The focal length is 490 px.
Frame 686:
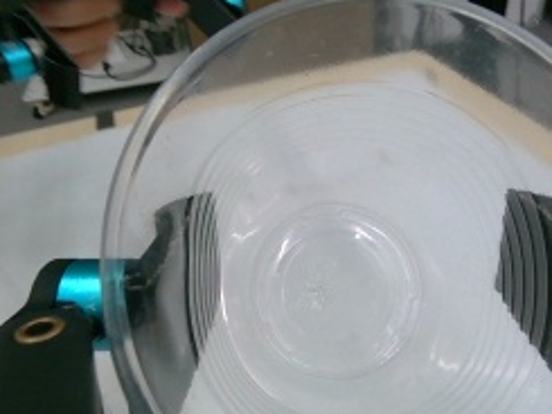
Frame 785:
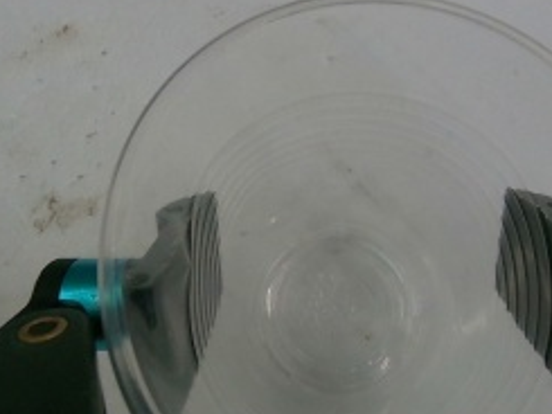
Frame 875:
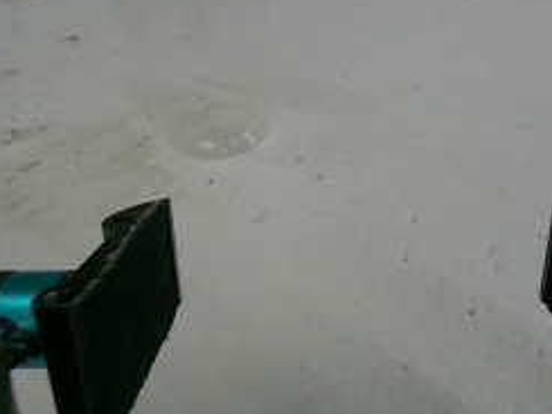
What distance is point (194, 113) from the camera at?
approx. 8.0 inches
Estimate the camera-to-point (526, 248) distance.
approx. 6.3 inches
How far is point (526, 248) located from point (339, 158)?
approx. 3.2 inches
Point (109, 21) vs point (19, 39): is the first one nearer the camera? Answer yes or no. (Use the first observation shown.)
no
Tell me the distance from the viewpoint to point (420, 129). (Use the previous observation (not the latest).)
approx. 6.7 inches
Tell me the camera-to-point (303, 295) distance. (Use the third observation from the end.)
approx. 4.6 inches
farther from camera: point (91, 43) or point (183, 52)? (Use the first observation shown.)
point (183, 52)
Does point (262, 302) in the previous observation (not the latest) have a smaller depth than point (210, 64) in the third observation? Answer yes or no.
yes
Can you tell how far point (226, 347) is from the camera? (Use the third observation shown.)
approx. 5.6 inches
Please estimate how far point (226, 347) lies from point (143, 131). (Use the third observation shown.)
approx. 5.0 inches
